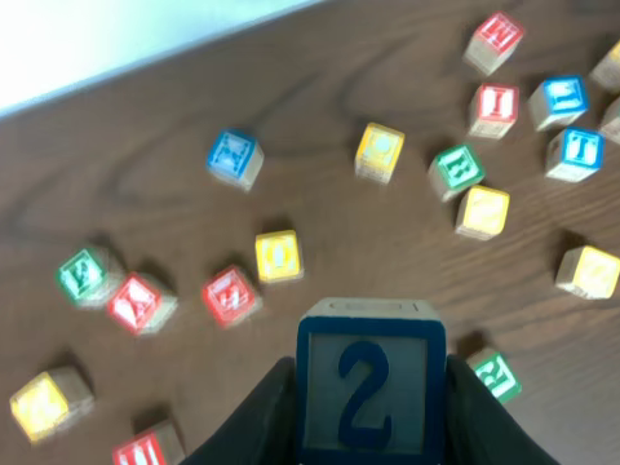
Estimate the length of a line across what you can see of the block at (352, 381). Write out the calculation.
Physical span ≈ 2.9 cm
Endpoints: (297, 381), (444, 381)
Apparent span = 444 - 297 = 147 px
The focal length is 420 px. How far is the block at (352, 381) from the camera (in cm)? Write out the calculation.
Depth = focal length * physical span / apparent span = 420 * 2.9 / 147 = 8.3 cm
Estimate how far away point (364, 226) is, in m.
0.34
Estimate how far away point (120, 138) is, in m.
0.35
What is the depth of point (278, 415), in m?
0.07
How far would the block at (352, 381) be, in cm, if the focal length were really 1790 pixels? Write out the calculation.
Depth = focal length * physical span / apparent span = 1790 * 2.9 / 147 = 35.3 cm
